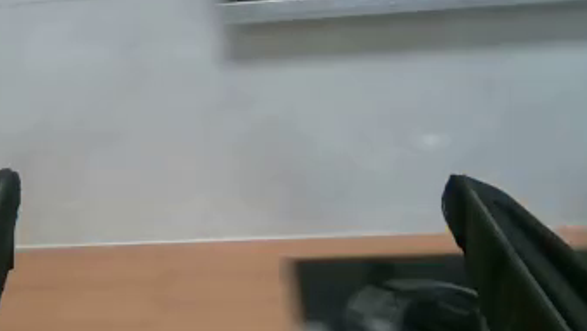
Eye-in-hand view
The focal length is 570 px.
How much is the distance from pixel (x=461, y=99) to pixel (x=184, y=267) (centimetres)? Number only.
48.8
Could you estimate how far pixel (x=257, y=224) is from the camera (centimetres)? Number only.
94.8
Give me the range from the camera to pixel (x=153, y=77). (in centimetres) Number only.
82.2
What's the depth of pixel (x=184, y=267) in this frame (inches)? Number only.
34.0
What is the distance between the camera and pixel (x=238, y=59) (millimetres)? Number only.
829
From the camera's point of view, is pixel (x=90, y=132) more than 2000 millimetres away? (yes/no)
No.
